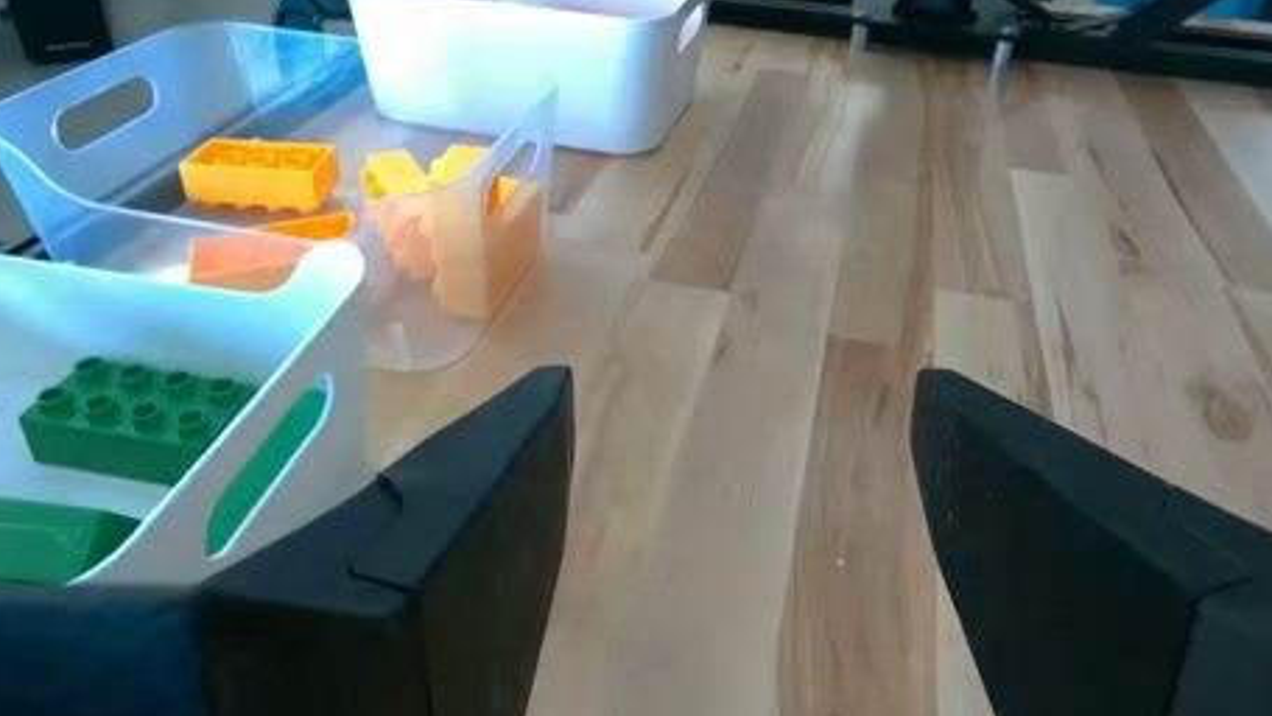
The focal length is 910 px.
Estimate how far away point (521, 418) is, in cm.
8.9
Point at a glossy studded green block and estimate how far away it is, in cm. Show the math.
Location: (127, 420)
Edges: (124, 477), (143, 367)
Size in pixels = √((143 - 124)² + (477 - 367)²) = 112 px
Physical size ≈ 3.6 cm
Depth = focal length × physical size / size in pixels = 910 × 3.6 / 112 = 29.2 cm
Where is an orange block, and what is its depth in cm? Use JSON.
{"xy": [233, 261], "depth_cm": 33.2}
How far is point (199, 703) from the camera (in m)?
0.036
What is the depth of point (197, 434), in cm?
28.3
